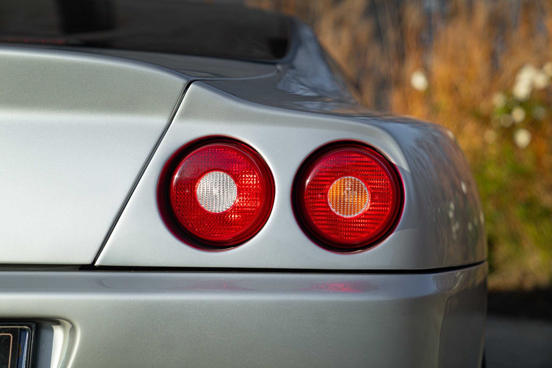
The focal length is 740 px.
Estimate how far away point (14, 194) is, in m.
1.011
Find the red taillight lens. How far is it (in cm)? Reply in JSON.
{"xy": [216, 193], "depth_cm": 104.2}
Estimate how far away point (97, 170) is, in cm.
101.8
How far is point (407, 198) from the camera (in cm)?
103.4
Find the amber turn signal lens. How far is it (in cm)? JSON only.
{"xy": [347, 196], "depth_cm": 104.6}
